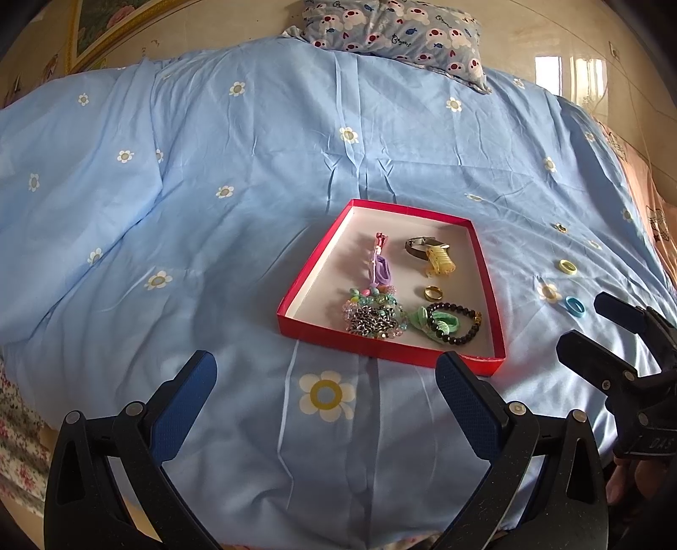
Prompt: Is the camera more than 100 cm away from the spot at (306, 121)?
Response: No.

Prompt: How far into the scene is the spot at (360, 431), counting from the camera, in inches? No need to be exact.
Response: Roughly 7 in.

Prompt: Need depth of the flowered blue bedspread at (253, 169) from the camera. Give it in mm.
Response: Estimated at 581 mm.

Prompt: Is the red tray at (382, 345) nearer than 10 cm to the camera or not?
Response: No.

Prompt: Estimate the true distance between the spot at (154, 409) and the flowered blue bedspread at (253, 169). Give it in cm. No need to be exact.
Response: roughly 62 cm

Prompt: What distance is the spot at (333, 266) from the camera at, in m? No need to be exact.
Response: Around 0.33 m.

